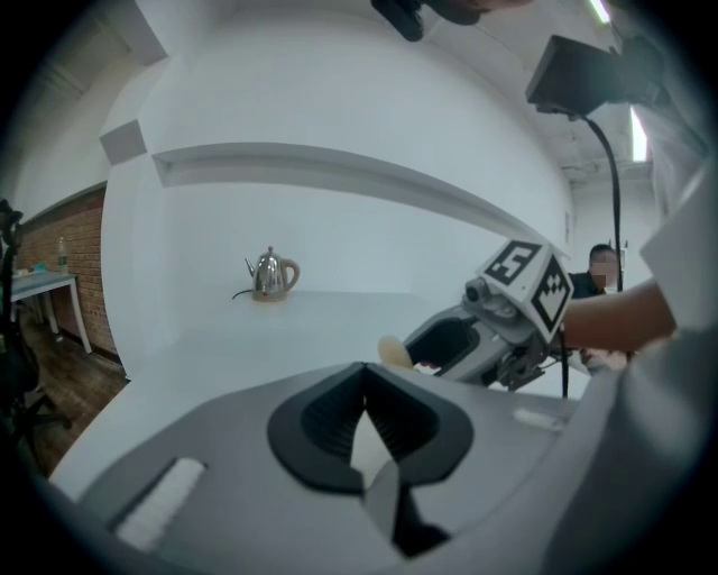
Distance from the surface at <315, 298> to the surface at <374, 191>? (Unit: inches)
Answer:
About 24.6 in, straight-line.
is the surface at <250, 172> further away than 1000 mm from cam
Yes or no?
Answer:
no
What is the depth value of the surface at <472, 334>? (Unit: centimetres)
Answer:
Close to 14.2 cm.
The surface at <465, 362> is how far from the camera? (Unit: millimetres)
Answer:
I'd estimate 122 mm.
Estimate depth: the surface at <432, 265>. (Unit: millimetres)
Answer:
The camera is 1012 mm from the surface at <432, 265>.
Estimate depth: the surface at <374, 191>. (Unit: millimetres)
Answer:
830 mm from the camera.
